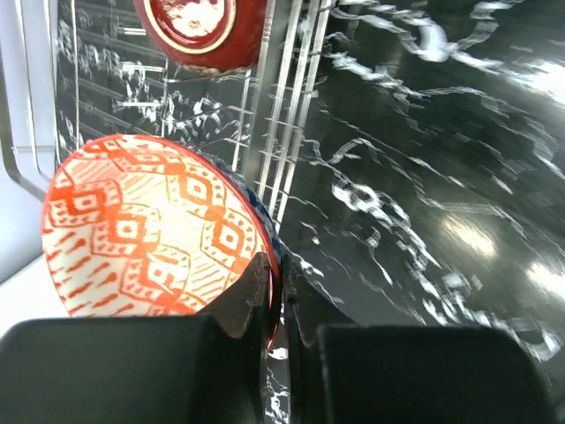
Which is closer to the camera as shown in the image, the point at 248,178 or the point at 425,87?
the point at 425,87

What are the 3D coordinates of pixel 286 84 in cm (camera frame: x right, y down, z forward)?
(0.2, -12.0, 31.4)

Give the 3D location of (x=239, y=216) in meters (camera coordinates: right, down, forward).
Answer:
(-0.020, 0.001, 0.157)

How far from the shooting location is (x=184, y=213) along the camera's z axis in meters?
0.17

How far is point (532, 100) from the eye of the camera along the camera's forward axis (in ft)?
0.72

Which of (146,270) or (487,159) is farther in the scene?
(487,159)

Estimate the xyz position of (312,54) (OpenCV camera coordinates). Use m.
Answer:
(0.025, -0.138, 0.293)

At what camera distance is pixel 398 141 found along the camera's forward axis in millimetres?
271

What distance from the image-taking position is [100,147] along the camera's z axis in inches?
5.49

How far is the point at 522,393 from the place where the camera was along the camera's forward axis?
1.18 inches

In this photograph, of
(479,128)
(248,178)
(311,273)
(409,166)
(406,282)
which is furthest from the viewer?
(248,178)

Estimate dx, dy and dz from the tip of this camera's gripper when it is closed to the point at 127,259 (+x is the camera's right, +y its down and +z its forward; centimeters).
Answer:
(-7.8, 0.3, 2.5)

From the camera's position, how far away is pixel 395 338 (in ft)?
0.11

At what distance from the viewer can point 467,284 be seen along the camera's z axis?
0.27 m

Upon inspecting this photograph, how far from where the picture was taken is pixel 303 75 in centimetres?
30.3

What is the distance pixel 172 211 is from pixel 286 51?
8.16 inches

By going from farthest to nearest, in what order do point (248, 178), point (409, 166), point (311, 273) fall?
point (248, 178), point (409, 166), point (311, 273)

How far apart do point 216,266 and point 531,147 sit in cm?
21.6

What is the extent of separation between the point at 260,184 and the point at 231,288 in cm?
26.5

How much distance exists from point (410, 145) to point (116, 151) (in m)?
0.21

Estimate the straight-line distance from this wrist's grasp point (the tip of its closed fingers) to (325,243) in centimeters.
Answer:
18.9

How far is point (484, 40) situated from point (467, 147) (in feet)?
0.23

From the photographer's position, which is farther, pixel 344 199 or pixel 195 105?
pixel 195 105

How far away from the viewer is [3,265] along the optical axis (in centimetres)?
63.8

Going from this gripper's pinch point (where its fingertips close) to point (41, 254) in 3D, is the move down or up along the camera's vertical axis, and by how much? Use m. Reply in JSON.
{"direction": "down", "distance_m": 0.057}

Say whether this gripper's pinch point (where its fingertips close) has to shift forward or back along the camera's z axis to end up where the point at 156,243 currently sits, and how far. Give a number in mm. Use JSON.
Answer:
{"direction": "forward", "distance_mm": 25}

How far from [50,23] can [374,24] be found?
49.5 centimetres
